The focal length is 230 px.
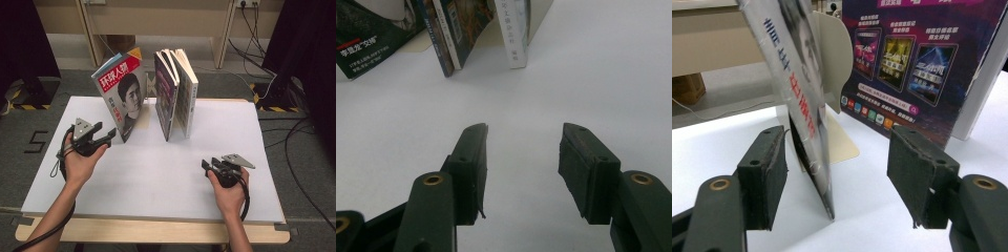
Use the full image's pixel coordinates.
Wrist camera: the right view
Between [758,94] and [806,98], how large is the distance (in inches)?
69.46

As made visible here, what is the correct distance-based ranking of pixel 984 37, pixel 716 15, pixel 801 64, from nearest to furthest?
pixel 801 64, pixel 984 37, pixel 716 15

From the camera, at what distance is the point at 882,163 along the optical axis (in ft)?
0.978

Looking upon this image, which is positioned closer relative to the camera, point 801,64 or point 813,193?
point 801,64

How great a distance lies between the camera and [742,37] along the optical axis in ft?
4.394

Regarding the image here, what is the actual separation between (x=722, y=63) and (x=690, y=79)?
1.324 ft

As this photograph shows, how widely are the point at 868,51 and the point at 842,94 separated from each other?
3.51 inches

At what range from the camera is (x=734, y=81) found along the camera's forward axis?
198.7cm

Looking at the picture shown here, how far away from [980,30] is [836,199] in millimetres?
218

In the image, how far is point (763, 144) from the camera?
0.275 ft

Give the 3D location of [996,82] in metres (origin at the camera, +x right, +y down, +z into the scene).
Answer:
(0.330, -0.092, 0.509)

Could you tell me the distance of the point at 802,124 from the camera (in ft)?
0.547

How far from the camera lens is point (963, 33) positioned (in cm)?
23.4

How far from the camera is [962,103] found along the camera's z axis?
25.5cm

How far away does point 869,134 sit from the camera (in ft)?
1.137

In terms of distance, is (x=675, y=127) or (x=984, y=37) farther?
(x=675, y=127)

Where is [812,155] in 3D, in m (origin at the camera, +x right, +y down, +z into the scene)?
(-0.023, 0.024, 0.181)
